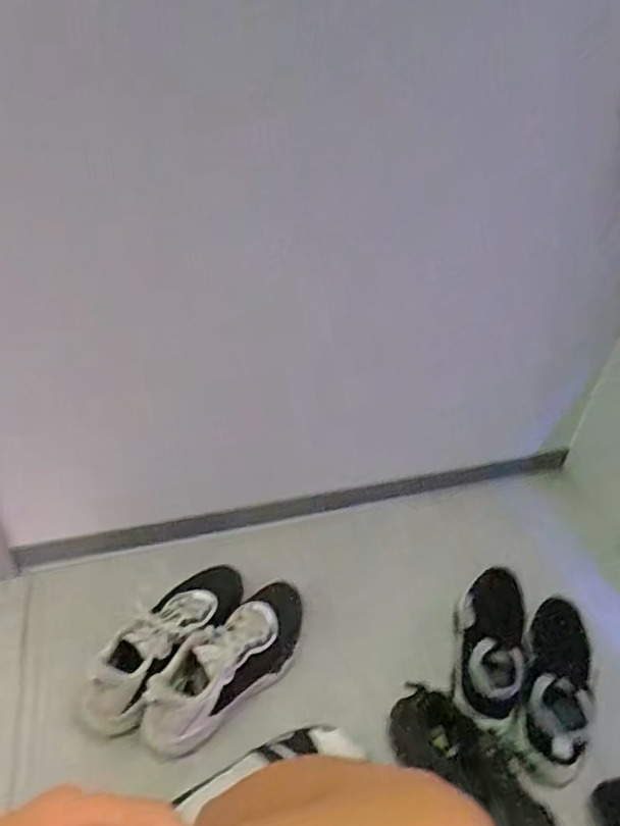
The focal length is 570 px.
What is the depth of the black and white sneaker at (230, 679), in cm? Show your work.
Edge pixels: (141, 738), (302, 601)
Real size across the line of sight ≈ 31.6 cm
Size in pixels = √((302 − 141)² + (738 − 601)²) = 211 px
Depth = focal length × real size / size in pixels = 570 × 31.6 / 211 = 85.4 cm
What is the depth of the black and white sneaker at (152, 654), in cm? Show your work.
Edge pixels: (224, 565), (87, 729)
Real size across the line of sight ≈ 33.0 cm
Size in pixels = √((224 − 87)² + (729 − 565)²) = 214 px
Depth = focal length × real size / size in pixels = 570 × 33.0 / 214 = 87.9 cm
